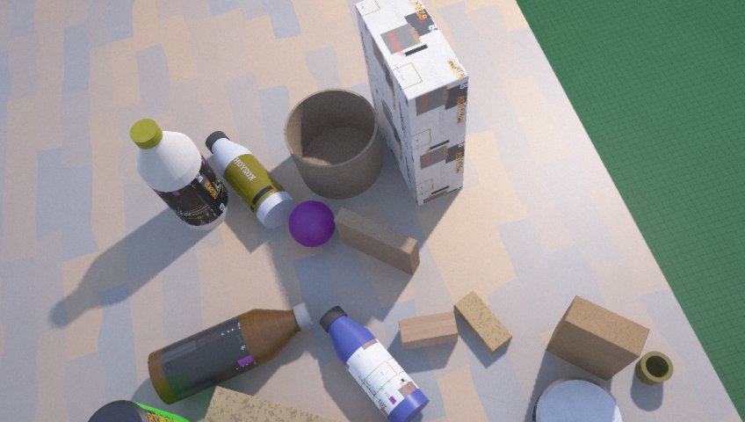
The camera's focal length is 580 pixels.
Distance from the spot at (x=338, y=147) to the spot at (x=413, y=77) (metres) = 0.250 m
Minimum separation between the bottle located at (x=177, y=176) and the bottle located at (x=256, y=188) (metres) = 0.005 m
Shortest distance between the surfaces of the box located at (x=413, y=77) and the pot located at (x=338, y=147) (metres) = 0.008 m
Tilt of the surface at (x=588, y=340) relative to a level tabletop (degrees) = 90 degrees
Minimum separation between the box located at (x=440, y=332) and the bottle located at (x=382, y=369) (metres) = 0.016 m
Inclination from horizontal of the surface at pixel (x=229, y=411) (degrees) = 0 degrees
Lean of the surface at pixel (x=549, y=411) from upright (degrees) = 90 degrees
